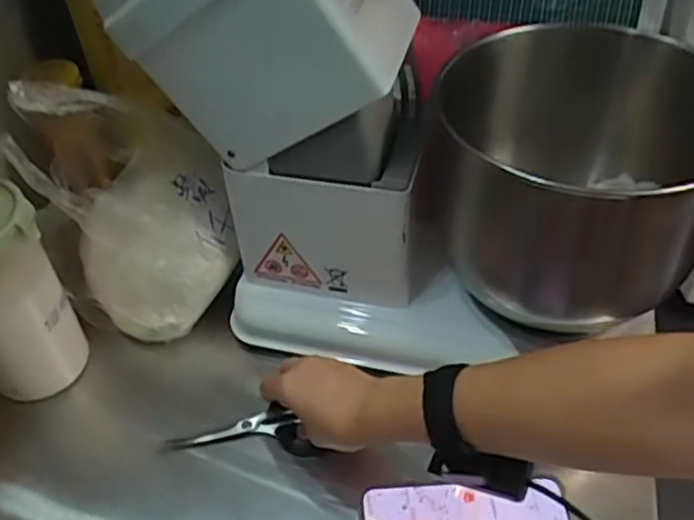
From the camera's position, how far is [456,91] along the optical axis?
2.193 ft

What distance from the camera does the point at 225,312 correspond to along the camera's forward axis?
0.69m

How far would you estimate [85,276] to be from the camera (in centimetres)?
66.7

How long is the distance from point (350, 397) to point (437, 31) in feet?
1.05

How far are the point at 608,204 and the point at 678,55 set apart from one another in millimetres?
142

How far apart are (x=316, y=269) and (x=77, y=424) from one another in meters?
0.33

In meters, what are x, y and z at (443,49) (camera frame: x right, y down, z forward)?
(0.086, -0.188, 0.620)

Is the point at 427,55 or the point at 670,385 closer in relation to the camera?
the point at 670,385

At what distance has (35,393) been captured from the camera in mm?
627

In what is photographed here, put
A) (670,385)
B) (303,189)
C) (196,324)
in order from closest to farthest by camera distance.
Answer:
(670,385) < (303,189) < (196,324)

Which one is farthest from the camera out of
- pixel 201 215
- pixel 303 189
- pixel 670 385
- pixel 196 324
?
pixel 196 324

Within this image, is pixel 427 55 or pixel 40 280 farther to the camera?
pixel 427 55

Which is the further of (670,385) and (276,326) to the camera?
(276,326)

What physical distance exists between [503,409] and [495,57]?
299 mm

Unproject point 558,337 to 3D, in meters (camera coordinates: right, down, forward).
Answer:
(0.177, 0.065, 0.581)

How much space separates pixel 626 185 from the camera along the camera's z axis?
589 mm

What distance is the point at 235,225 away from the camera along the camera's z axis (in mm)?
620

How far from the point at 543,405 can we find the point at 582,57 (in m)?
0.28

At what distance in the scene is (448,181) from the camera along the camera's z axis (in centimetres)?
52.6

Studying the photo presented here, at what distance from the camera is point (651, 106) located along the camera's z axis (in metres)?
0.58

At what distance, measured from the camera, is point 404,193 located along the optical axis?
53.4cm

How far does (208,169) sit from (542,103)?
305 millimetres

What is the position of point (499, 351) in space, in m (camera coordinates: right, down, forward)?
(0.136, 0.081, 0.614)
